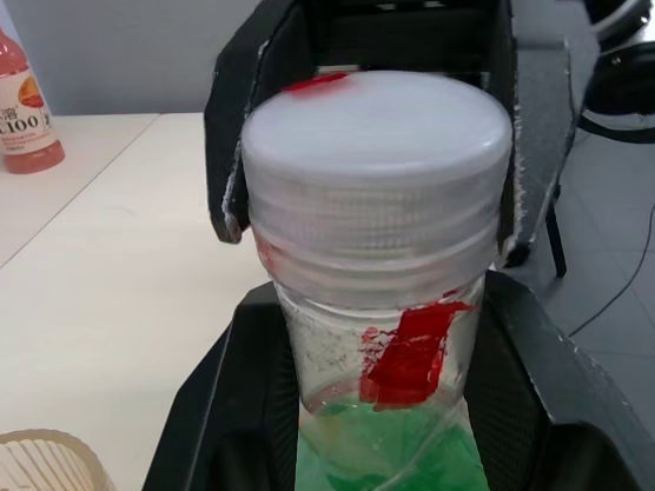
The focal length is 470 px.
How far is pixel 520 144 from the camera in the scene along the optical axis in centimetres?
6.6

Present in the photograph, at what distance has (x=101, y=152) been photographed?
554 mm

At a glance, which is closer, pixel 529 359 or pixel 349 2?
pixel 529 359

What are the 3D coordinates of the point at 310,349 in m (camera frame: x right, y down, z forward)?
(-0.003, 0.015, 0.070)

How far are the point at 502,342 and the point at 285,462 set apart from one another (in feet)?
0.114

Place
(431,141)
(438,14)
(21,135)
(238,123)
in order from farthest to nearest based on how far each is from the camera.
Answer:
(21,135) > (438,14) > (238,123) > (431,141)

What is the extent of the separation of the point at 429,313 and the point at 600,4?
230 millimetres

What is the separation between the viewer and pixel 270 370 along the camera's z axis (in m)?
0.063

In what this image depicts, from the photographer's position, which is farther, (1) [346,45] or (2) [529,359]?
(1) [346,45]

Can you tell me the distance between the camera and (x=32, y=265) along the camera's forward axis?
37.6 centimetres

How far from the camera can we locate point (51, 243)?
40.0 cm

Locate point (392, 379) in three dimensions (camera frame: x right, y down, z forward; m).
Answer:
(0.010, 0.020, 0.069)

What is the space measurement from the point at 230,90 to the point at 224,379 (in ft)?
0.161

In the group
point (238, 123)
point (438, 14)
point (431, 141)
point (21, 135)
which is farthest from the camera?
point (21, 135)

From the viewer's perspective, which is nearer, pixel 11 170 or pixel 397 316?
pixel 397 316

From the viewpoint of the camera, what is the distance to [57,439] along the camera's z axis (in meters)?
0.146

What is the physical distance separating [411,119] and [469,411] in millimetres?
52

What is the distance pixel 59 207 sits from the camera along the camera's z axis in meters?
0.451

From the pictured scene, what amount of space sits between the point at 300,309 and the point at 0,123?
557mm

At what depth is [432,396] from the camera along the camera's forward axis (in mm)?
73

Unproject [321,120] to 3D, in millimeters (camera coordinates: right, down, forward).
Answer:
(-1, -17, 63)

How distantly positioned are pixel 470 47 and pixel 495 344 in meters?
0.070

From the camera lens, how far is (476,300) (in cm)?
6.7
